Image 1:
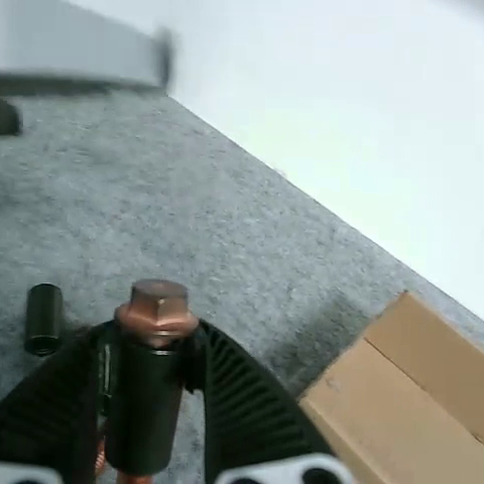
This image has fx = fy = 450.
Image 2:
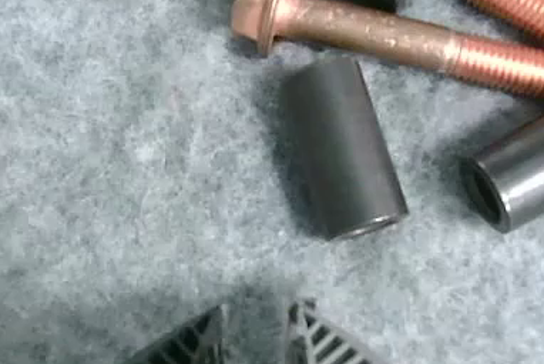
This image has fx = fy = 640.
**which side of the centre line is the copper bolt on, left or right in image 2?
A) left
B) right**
B

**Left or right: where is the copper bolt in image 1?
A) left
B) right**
A

